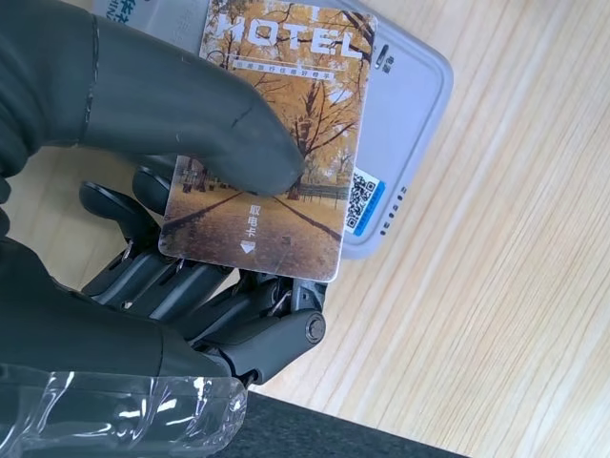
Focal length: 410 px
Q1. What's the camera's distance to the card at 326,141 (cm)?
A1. 12.1 cm

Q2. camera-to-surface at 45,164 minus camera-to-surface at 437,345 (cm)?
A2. -5.7 cm

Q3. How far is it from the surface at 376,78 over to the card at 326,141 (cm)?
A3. 4.4 cm

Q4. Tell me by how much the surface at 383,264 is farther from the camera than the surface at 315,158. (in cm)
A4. 7.6 cm

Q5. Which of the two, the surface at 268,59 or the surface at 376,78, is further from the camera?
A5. the surface at 376,78

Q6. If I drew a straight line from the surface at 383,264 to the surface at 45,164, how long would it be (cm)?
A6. 15.1 cm

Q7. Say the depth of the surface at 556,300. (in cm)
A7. 22.6 cm

